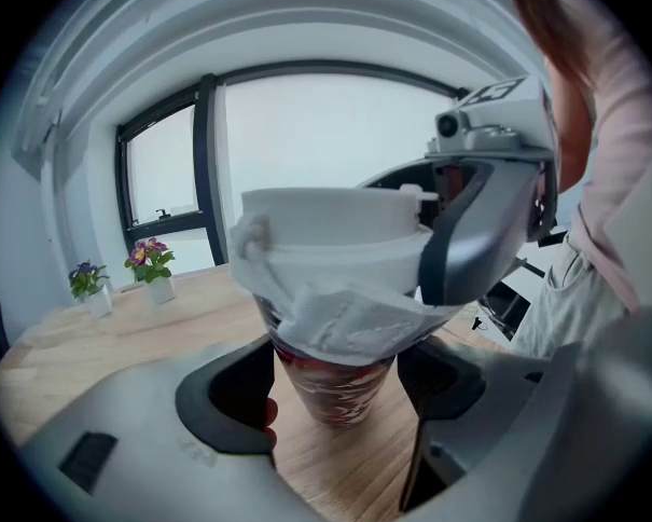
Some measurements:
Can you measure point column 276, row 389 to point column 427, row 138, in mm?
about 1365 mm
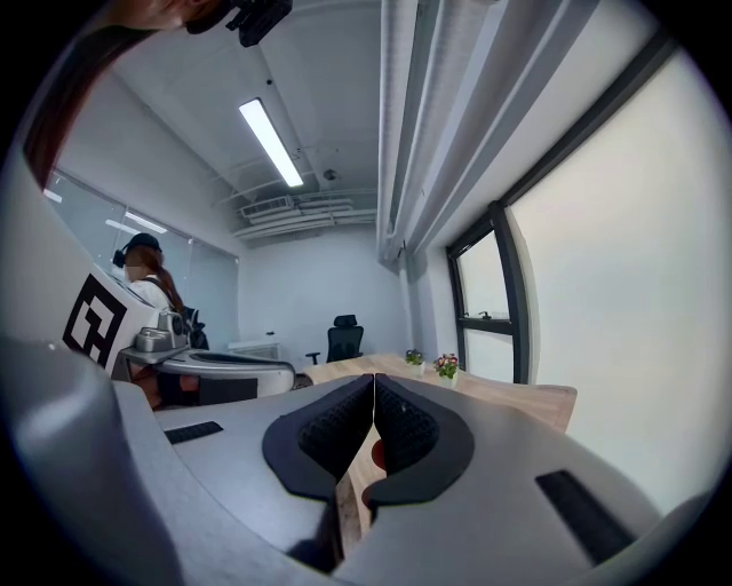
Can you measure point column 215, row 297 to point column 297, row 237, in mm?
about 1873 mm
